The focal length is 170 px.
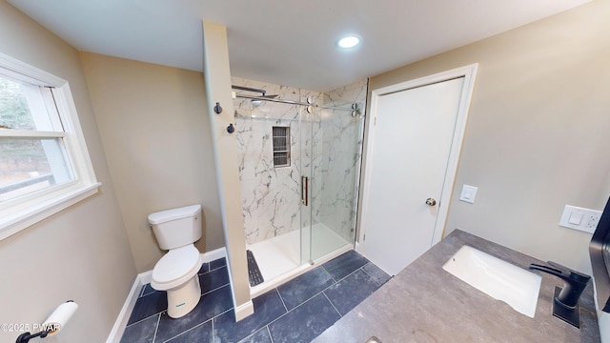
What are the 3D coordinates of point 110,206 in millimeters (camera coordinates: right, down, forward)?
(-1705, 304, 1500)

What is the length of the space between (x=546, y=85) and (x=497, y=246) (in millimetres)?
1041

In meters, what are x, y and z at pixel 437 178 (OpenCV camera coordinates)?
(1.16, 0.06, 1.51)

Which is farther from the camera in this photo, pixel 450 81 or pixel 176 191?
pixel 176 191

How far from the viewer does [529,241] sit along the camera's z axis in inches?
43.3

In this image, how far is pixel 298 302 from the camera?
5.46 ft

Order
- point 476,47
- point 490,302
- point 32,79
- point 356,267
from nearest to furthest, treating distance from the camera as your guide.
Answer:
point 490,302
point 32,79
point 476,47
point 356,267

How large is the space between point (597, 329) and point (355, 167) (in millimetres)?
1794

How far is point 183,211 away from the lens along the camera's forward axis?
1.81 meters

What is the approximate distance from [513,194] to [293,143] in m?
2.15

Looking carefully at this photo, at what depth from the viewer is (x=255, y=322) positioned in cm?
149

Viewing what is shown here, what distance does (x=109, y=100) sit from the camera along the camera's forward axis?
58.4 inches

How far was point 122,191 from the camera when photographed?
164 cm

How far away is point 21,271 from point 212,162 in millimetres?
1349

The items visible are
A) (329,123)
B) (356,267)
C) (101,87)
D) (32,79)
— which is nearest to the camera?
(32,79)

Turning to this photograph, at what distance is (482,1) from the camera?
875mm

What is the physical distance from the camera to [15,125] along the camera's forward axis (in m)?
0.92

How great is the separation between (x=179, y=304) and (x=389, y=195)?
227 centimetres

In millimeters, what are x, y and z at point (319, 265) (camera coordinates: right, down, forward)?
(184, 1169, 2135)

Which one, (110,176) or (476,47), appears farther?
(110,176)

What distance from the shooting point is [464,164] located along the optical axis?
52.7 inches

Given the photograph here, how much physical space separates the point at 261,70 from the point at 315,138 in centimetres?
113

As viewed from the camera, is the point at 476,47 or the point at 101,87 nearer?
the point at 476,47
